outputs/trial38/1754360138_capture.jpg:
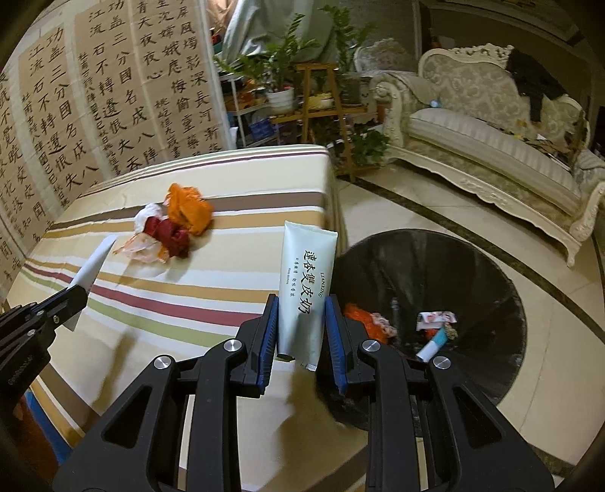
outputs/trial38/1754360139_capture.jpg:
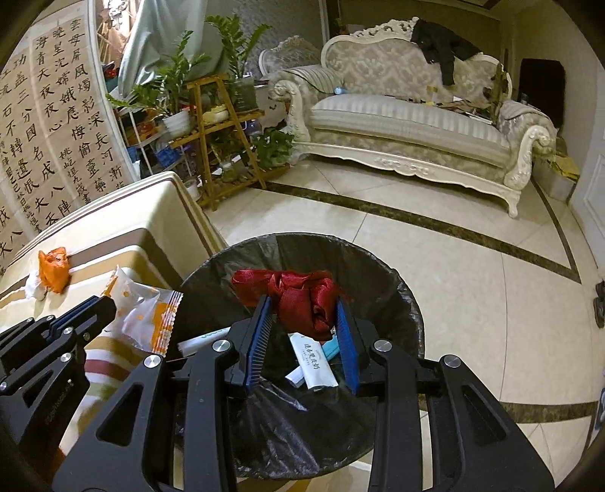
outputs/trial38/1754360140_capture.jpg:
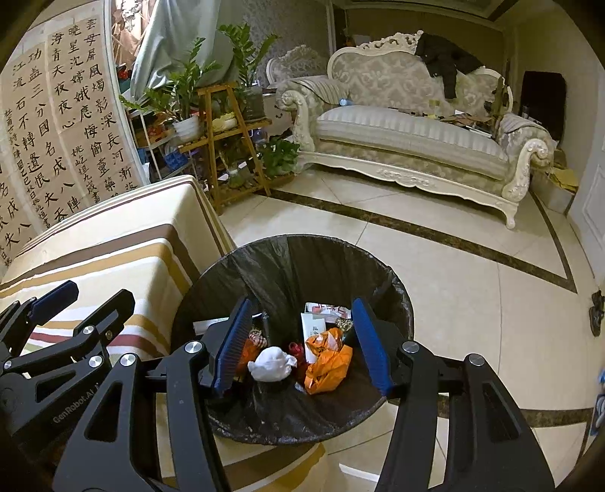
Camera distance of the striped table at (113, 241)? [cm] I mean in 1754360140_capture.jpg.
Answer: Approximately 26 cm
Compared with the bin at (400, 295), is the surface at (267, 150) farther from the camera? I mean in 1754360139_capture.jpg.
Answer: Yes
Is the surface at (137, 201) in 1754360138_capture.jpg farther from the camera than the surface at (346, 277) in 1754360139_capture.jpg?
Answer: Yes
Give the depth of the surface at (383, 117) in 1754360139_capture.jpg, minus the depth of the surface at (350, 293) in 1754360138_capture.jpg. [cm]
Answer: 82 cm
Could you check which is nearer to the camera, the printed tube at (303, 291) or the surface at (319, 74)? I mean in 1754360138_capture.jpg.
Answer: The printed tube at (303, 291)
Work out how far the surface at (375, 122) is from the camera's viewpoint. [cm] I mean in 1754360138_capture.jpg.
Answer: Approximately 240 cm
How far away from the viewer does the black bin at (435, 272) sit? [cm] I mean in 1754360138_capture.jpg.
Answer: Approximately 31 cm
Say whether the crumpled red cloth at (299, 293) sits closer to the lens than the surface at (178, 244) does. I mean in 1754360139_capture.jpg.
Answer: Yes
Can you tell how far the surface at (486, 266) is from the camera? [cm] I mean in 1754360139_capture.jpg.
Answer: Approximately 84 cm
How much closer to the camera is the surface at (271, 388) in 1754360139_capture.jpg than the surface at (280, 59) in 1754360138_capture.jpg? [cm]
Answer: 73 cm
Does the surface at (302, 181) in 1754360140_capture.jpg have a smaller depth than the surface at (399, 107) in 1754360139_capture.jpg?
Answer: No
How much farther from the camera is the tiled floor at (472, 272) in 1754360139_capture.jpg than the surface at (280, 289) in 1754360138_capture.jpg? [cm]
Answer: 71 cm
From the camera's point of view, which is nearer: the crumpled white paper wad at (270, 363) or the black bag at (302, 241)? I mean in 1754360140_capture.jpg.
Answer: The crumpled white paper wad
